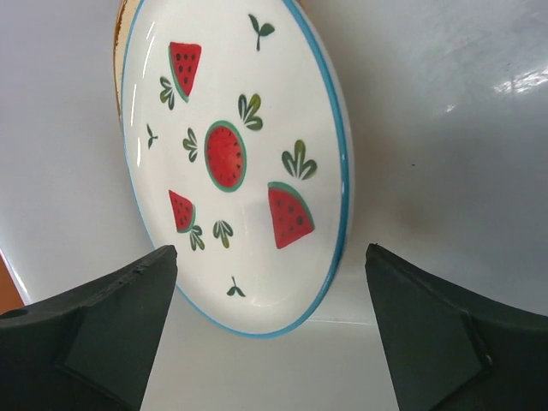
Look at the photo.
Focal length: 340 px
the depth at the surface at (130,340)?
Approximately 0.101 m.
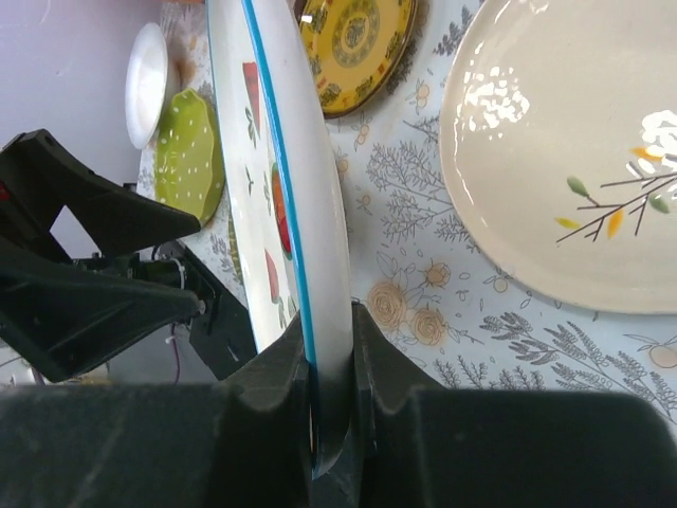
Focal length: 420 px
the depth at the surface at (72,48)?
Approximately 0.647 m.
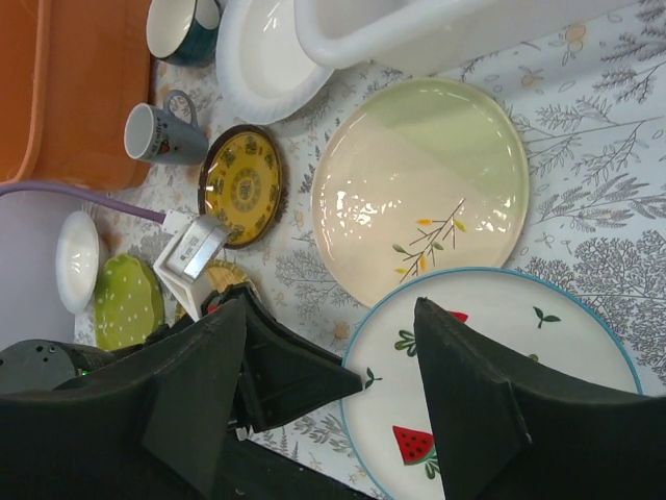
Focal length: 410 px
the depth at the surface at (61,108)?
Approximately 0.523 m.
